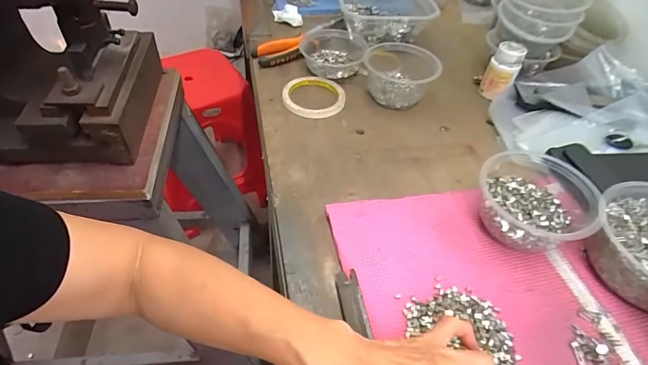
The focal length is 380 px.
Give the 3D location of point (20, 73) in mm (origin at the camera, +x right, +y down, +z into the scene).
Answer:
(-392, -140, 462)

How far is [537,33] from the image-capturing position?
58.0 cm

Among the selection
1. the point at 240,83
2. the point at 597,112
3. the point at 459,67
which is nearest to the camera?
the point at 597,112

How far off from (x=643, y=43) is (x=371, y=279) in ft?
2.08

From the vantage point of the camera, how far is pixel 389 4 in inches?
30.92

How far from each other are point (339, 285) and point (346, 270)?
17 millimetres

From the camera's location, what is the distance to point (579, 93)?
57.5 centimetres

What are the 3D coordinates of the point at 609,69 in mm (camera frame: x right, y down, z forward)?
(451, -180, 619)

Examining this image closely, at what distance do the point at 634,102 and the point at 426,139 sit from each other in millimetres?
328

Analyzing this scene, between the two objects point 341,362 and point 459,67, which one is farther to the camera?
point 459,67

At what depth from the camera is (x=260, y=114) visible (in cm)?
56.6

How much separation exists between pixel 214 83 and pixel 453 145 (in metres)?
0.75

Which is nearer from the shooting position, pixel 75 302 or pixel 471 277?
pixel 75 302

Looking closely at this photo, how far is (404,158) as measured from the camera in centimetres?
51.8

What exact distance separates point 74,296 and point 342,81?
19.05 inches

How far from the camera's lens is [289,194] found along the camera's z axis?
0.47 metres

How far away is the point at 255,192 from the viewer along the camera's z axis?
120.8cm

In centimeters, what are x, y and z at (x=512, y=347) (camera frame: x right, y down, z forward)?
(16.6, 14.6, 34.9)

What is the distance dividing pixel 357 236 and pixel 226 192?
620 mm

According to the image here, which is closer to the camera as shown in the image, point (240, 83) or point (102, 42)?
point (102, 42)

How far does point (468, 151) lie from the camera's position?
542 mm

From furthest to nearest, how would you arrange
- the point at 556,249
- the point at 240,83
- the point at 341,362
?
the point at 240,83 → the point at 556,249 → the point at 341,362

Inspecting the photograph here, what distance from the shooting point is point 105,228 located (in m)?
0.31
